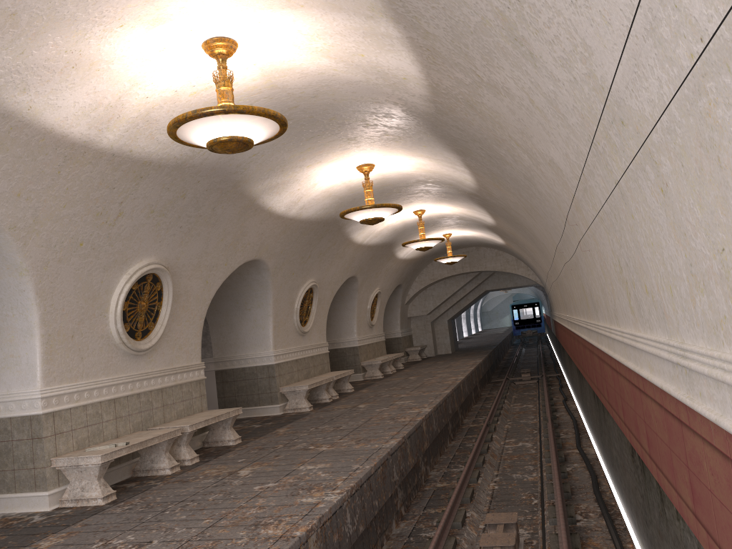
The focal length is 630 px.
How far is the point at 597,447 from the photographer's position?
34.7ft

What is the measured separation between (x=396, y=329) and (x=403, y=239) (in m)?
6.81

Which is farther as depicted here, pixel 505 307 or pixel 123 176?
pixel 505 307

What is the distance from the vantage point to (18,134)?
5.32 metres

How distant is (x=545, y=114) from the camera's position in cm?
372

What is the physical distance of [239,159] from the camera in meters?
8.06

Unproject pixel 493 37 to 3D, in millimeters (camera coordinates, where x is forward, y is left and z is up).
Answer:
(3432, -691, 1283)

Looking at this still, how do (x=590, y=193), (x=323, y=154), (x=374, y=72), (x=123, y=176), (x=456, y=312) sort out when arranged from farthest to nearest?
(x=456, y=312) > (x=323, y=154) > (x=123, y=176) > (x=374, y=72) > (x=590, y=193)

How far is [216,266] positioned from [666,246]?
803 centimetres

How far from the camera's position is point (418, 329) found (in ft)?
85.1

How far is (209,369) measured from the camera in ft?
41.5

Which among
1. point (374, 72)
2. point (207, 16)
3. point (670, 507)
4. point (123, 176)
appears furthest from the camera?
point (123, 176)

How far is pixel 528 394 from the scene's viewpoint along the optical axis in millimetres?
19276

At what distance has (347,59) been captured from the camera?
5.71m

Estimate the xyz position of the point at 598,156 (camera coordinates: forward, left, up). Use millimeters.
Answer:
(3128, -1148, 584)

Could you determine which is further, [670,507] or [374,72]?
[374,72]

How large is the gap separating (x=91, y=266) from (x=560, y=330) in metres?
14.1

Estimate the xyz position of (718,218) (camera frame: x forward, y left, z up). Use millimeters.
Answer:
(1772, -984, 157)

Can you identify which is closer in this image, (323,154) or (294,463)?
(294,463)

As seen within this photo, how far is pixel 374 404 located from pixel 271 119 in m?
7.88

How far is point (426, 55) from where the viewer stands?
15.7ft

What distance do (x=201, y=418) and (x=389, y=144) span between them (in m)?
4.56

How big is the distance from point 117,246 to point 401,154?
4.23 m
